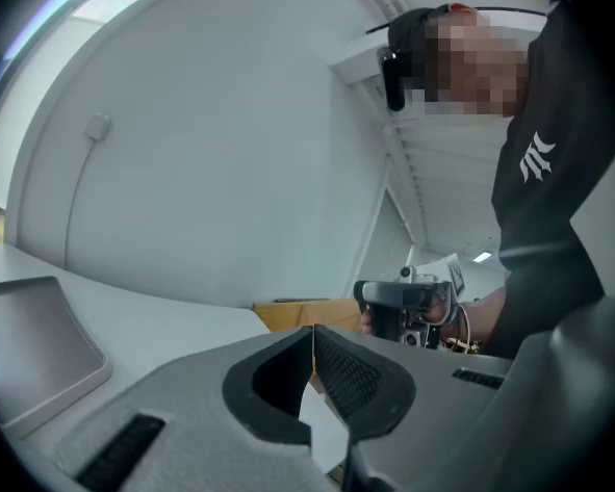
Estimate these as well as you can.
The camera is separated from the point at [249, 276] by 0.803 m.
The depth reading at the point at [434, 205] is 2.342 m.
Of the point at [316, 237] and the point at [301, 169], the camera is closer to the point at [301, 169].
